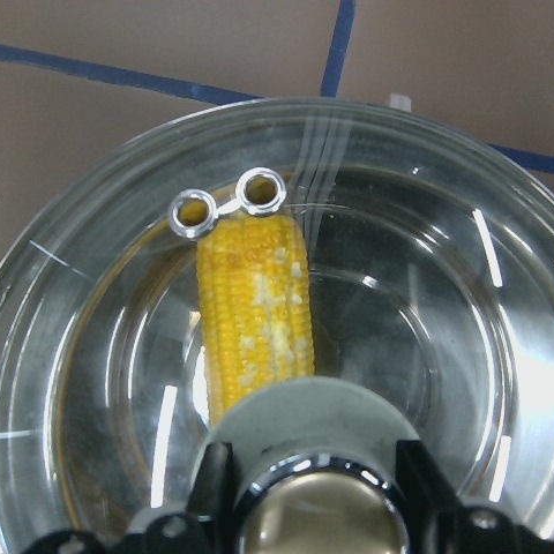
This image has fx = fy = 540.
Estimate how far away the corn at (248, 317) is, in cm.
23.9
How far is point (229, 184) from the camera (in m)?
0.21
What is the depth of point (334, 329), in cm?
29.1
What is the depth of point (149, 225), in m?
0.20
